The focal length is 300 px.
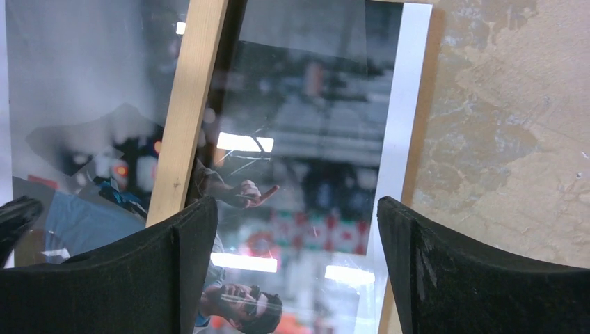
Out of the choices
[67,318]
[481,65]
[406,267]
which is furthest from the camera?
[481,65]

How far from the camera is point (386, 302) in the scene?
218 mm

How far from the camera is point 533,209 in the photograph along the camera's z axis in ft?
0.656

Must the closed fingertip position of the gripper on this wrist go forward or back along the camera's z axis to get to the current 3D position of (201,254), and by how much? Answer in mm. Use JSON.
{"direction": "back", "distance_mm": 25}

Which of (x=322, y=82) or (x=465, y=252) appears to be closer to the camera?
(x=465, y=252)

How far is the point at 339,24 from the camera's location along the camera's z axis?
7.52 inches

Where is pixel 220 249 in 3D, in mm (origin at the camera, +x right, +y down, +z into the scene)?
(-58, 56, 218)

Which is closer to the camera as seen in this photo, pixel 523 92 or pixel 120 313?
pixel 120 313

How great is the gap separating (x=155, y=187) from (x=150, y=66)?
0.083 metres

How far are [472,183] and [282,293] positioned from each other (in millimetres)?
153

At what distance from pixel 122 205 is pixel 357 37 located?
0.202 metres

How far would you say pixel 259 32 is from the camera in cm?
19.5

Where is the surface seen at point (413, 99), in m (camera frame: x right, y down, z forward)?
(0.072, -0.047, 0.193)

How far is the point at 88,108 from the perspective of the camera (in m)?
0.211

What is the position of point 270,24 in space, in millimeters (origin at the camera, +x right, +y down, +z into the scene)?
(-19, -96, 194)

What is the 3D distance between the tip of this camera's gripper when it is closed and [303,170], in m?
0.058

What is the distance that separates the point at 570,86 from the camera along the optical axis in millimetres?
188

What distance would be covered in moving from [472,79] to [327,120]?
96mm

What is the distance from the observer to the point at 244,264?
0.716 feet

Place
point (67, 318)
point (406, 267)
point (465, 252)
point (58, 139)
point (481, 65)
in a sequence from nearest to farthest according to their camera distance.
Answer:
point (67, 318), point (465, 252), point (406, 267), point (481, 65), point (58, 139)

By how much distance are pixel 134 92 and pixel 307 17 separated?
0.418 feet

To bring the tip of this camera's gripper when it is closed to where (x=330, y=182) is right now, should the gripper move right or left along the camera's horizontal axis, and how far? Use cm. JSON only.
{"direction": "right", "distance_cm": 2.2}

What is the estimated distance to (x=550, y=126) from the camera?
0.192 metres

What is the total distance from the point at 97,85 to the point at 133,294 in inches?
7.50

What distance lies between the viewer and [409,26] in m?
0.188

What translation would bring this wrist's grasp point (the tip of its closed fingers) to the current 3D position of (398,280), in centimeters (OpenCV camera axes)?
(4.0, 2.8, -3.1)
